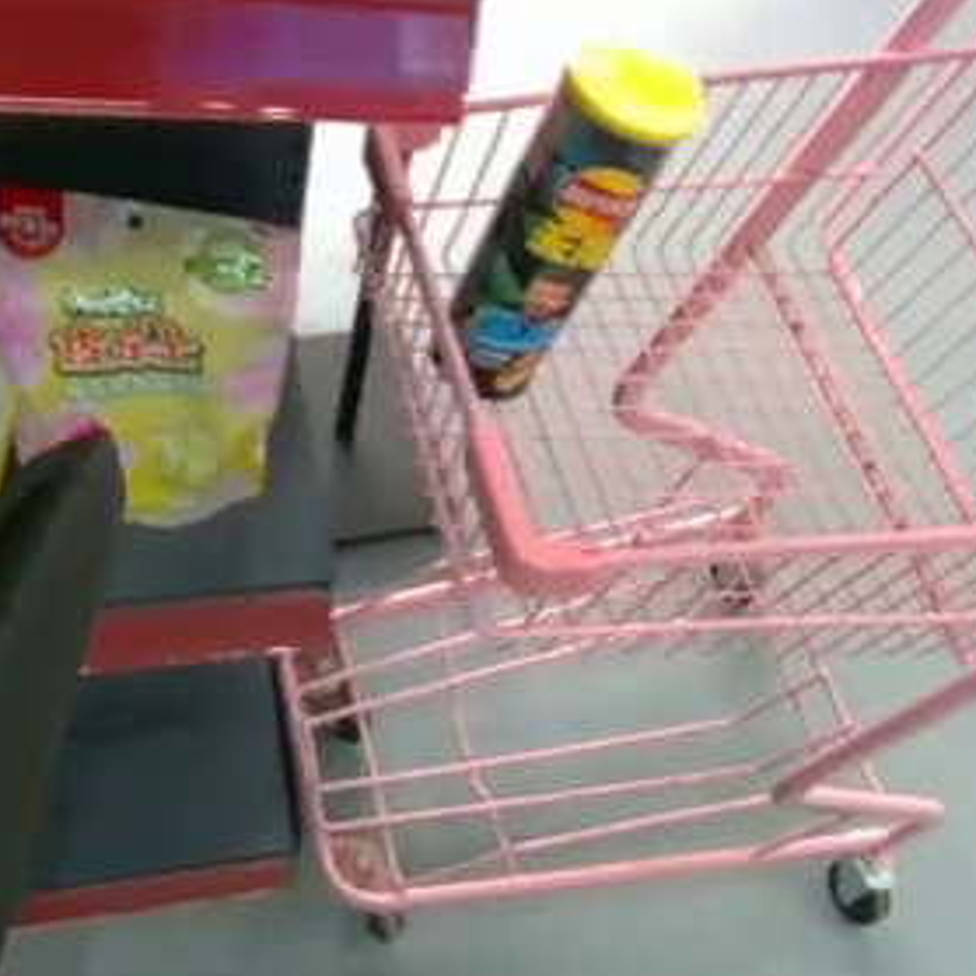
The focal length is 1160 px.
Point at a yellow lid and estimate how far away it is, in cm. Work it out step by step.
Position in the image: (638, 96)
Edge pixels: (569, 82), (699, 108)
Apparent span = sqrt((699 - 569)^2 + (108 - 82)^2) = 133 px
Actual span: about 6.2 cm
Distance from the camera = focal length * actual span / apparent span = 1160 * 6.2 / 133 = 54.1 cm
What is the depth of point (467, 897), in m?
1.038
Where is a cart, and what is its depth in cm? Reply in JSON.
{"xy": [925, 337], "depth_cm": 172.9}
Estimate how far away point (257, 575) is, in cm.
69.3
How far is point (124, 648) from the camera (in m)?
0.678
